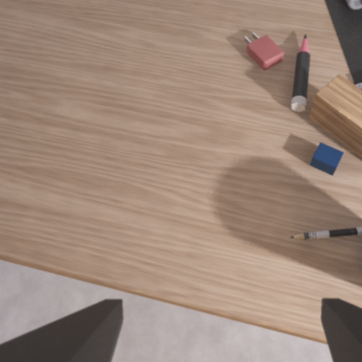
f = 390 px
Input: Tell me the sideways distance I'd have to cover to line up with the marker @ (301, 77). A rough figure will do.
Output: 9 centimeters right.
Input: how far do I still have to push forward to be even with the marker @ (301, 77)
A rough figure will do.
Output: 33 centimeters.
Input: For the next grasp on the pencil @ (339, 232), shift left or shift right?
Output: Right.
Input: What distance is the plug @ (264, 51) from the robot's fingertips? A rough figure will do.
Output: 39 centimeters.
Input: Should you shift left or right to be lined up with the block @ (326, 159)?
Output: Right.
